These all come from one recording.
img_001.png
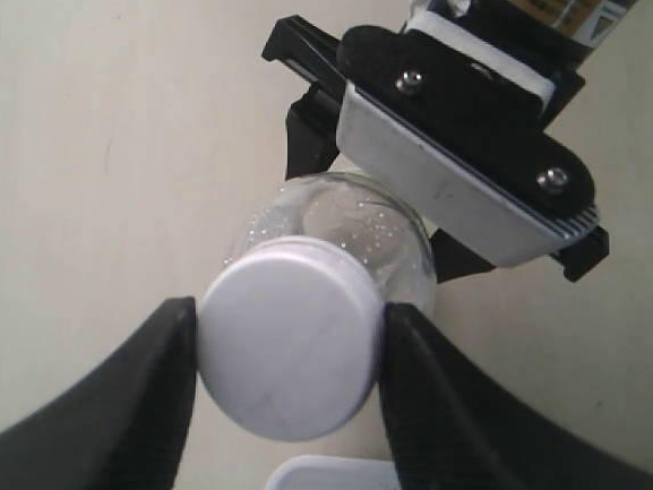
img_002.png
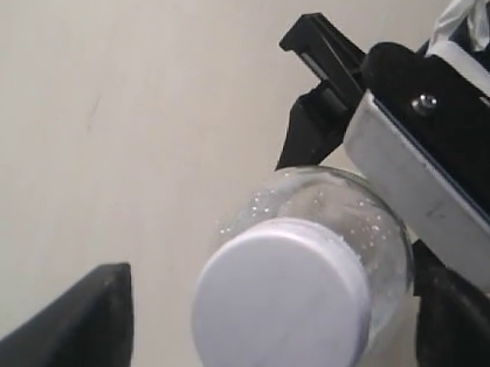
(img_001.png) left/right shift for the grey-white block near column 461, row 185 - 46 mm to the right.
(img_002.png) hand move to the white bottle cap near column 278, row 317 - 1 mm to the left / 9 mm down / 9 mm forward.
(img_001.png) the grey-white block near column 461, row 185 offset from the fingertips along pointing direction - 43 mm.
